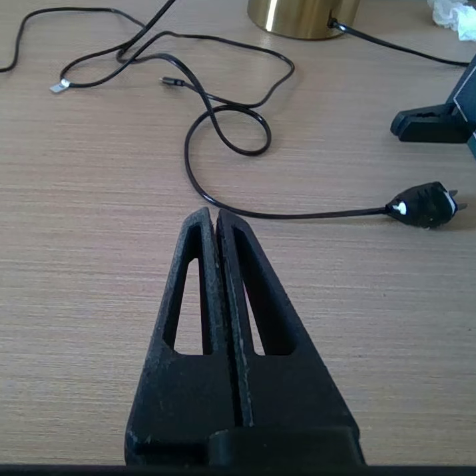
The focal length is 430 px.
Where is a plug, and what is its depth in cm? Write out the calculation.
Location: (423, 207)
Opposite edges: (390, 215), (454, 199)
Size in the image = sqrt((454 - 390)^2 + (215 - 199)^2) = 66 px
Real size ≈ 4.5 cm
Distance = focal length * real size / size in the image = 430 * 4.5 / 66 = 29.3 cm
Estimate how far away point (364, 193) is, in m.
0.331
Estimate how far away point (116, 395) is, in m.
0.232
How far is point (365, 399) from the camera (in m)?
0.236
